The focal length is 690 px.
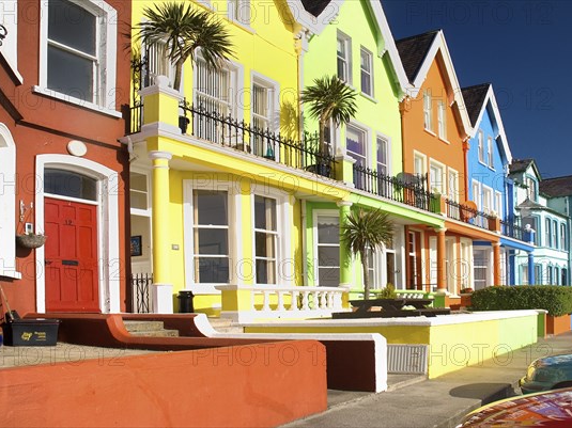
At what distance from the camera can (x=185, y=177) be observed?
14513 mm

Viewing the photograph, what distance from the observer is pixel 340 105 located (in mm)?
17667

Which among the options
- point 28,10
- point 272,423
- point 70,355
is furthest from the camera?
point 28,10

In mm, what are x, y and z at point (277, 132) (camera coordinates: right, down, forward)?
(-214, -2039, 17303)

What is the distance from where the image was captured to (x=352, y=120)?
20595 millimetres

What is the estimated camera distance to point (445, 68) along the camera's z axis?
1087 inches

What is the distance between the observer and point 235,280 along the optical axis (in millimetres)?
15082

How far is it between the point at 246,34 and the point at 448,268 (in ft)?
47.9

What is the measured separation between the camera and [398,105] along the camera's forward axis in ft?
78.5

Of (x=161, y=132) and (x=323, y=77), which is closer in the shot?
(x=161, y=132)

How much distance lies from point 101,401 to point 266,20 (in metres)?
13.8

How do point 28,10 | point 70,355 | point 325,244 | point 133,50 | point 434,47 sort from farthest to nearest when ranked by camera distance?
point 434,47 > point 325,244 > point 133,50 > point 28,10 > point 70,355

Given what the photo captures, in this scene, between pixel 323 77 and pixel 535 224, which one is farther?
pixel 535 224

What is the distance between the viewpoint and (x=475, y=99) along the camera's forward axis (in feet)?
105

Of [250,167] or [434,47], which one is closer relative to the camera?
[250,167]

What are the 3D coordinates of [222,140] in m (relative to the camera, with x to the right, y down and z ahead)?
(-1.28, -1.49, 13.99)

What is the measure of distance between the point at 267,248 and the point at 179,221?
3.12m

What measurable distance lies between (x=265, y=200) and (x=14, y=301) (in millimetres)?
7330

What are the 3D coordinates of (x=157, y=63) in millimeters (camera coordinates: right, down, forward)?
(-2644, -3107, 14256)

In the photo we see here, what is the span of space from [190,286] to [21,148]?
4647mm

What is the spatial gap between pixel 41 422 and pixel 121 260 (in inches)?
324

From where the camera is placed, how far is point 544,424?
13.0 feet

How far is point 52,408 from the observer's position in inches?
191
